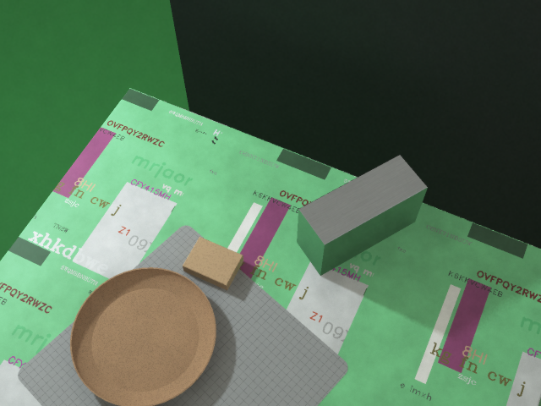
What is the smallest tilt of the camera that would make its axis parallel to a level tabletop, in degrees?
60 degrees.

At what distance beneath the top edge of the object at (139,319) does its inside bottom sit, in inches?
0.6 inches.

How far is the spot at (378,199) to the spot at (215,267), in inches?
9.3 inches.

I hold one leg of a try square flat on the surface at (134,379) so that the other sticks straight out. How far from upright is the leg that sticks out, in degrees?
0 degrees.

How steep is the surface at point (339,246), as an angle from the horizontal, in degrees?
90 degrees.

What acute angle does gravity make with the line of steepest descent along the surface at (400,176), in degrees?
90 degrees.

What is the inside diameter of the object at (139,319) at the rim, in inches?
7.2 inches.

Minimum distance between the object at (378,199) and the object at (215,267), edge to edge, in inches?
3.1 inches.

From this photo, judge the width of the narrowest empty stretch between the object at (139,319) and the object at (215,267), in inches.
0.5 inches.

